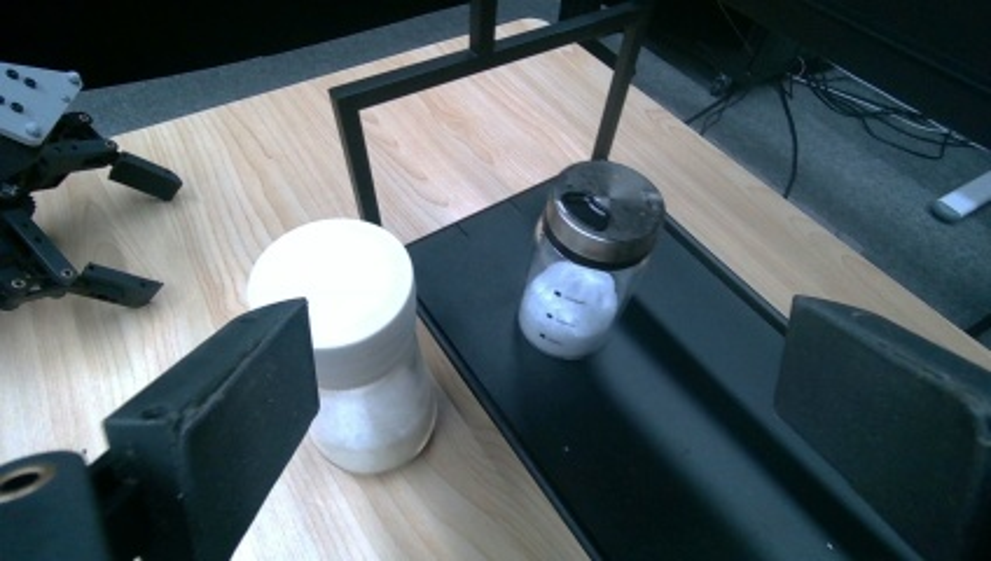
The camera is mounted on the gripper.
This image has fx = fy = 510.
**Question:** Suppose the lens faces south horizontally: is the white lid at column 340, row 262 more to the west or east of the image centre?
**Answer:** East

**Question:** In standard pixel coordinates, does the white lid at column 340, row 262 have a smaller x-coordinate than the metal lid at column 604, row 211?
**Answer:** Yes

